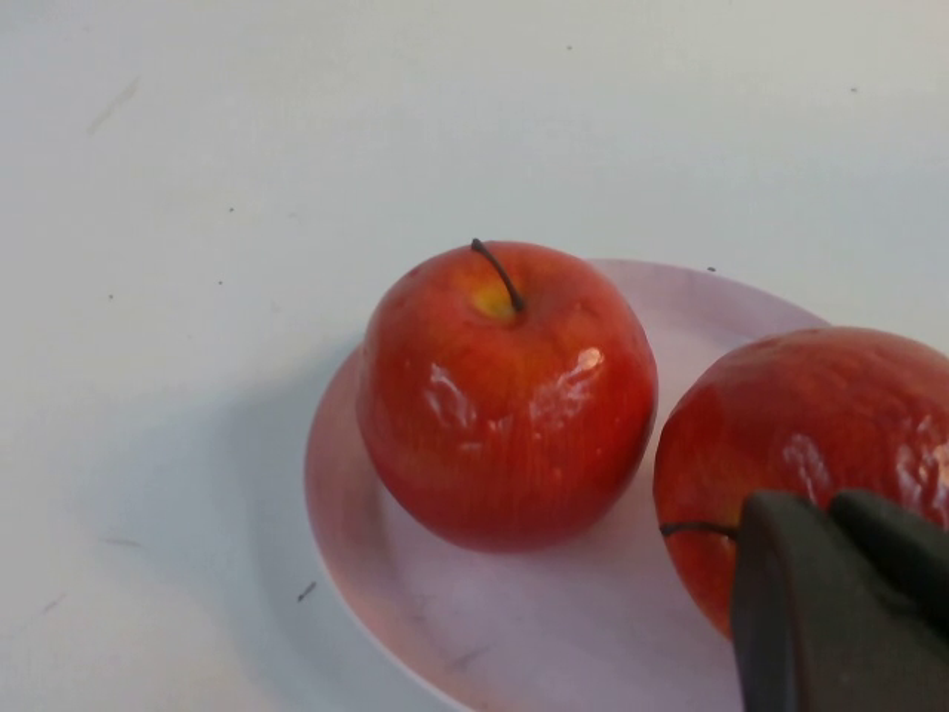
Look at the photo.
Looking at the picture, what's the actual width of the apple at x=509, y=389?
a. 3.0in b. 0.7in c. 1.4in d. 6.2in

a

